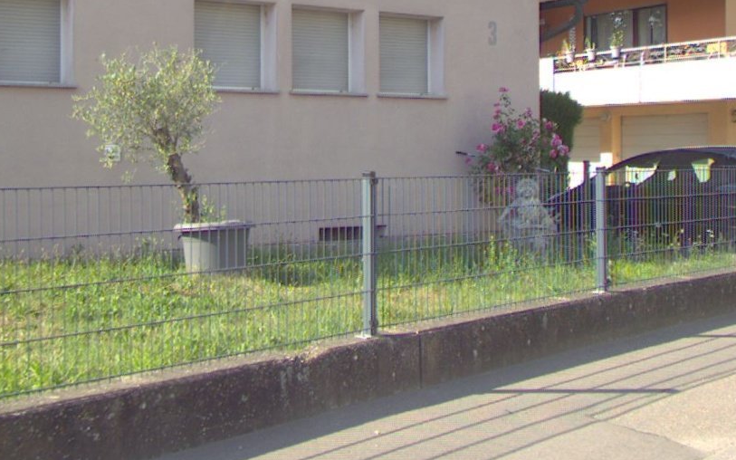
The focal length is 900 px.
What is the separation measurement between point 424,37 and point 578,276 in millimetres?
4345

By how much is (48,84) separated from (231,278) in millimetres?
3184

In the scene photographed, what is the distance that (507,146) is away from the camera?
11.3 metres

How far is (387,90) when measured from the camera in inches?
443

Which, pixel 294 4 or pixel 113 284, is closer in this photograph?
pixel 113 284

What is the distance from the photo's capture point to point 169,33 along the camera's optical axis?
9.19 metres

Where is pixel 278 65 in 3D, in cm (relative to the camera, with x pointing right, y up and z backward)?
(-102, 178, -1006)

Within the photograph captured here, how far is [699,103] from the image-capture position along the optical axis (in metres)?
22.0

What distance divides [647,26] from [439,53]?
13.5 meters

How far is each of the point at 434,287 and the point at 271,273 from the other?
1.34 m

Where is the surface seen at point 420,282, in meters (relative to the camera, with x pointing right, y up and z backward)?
(0.40, -0.41, -7.71)

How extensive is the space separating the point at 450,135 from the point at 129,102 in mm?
5274

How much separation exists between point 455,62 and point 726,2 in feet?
40.0

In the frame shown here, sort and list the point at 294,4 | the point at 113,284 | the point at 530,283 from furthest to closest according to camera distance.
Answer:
the point at 294,4 → the point at 530,283 → the point at 113,284

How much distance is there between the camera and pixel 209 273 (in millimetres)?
7237

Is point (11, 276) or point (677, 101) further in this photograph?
point (677, 101)

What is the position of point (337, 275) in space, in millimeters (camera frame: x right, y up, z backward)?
(-262, -346, -7285)

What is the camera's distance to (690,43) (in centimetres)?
2036

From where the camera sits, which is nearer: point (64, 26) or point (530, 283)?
point (530, 283)

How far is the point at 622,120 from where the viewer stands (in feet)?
78.5

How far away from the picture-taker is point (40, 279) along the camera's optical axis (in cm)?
691

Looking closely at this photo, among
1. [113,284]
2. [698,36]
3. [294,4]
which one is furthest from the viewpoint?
[698,36]

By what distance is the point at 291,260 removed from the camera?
8485 mm
